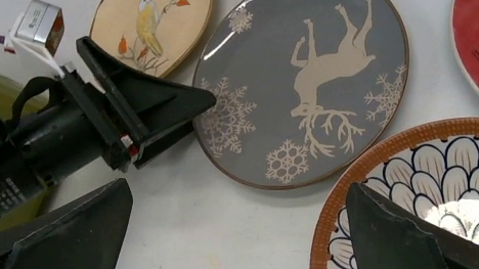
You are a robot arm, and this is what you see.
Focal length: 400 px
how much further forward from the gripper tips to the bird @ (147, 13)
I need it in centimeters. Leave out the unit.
37.1
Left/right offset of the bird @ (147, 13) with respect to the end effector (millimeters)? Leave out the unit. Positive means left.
+132
